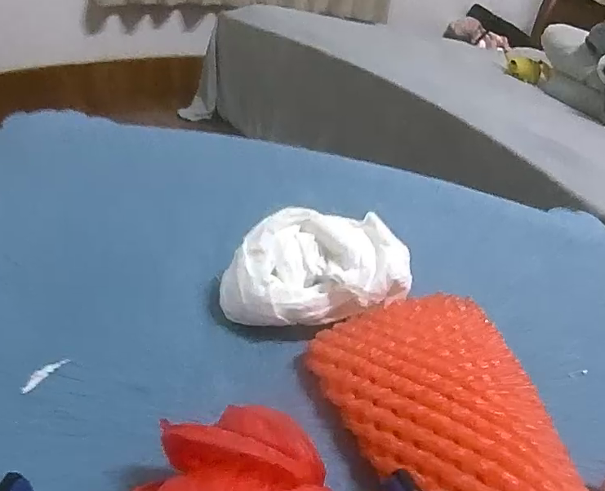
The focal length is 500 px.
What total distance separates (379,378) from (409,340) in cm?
2.3

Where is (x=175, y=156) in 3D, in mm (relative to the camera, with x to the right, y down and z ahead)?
(-90, -68, 357)

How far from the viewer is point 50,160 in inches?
13.09

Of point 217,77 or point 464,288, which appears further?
point 217,77

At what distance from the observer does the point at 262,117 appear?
1678mm

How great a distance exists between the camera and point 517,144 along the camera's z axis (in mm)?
889

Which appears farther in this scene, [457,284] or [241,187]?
[241,187]

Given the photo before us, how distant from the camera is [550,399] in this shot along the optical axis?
0.212 m

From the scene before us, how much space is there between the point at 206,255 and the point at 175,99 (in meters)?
2.100

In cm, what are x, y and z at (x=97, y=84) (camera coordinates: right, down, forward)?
(-90.7, -78.7, 211.6)

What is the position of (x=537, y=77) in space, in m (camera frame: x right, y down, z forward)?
(1.023, -0.751, 1.900)

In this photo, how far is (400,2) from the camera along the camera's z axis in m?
2.708

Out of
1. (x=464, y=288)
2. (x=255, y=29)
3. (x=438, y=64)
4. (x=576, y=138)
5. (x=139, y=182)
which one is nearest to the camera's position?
(x=464, y=288)

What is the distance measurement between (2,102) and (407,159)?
1818 millimetres

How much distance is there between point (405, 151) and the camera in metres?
1.122

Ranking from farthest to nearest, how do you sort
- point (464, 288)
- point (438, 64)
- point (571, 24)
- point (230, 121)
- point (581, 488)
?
point (571, 24) → point (230, 121) → point (438, 64) → point (464, 288) → point (581, 488)

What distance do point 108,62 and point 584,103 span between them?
6.578 ft

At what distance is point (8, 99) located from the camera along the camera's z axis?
6.330 feet

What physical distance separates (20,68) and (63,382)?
2287 millimetres

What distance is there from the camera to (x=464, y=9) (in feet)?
9.596

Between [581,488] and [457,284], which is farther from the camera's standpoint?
[457,284]

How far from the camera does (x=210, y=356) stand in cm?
19.3

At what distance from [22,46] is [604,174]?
2.215 metres
